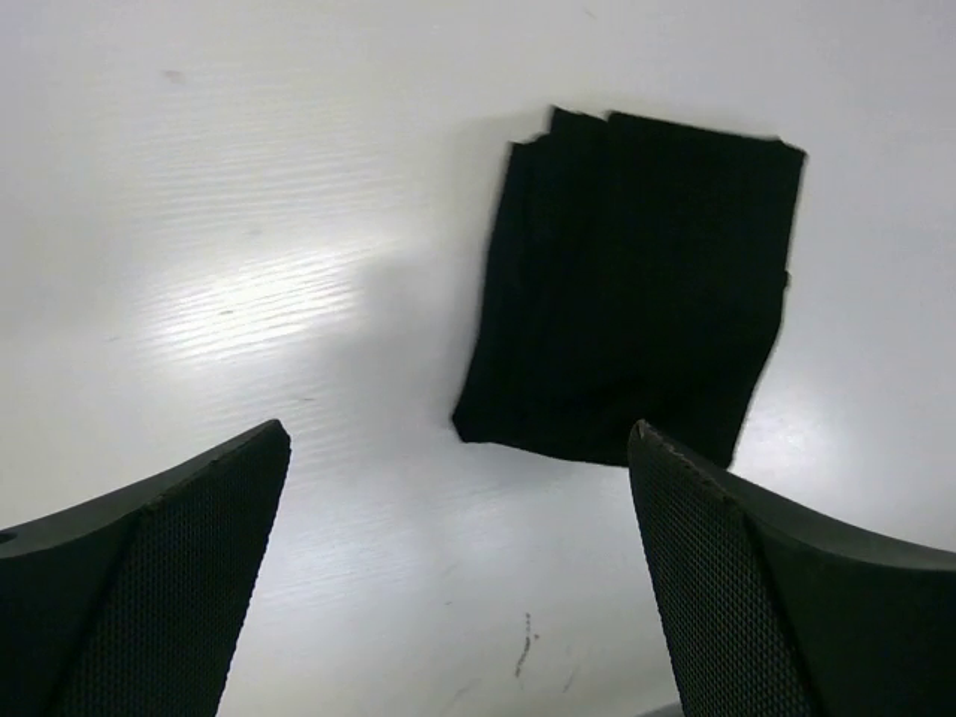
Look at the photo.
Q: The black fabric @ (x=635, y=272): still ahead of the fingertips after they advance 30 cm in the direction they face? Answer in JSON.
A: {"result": false}
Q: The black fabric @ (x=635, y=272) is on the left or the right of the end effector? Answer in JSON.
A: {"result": "right"}
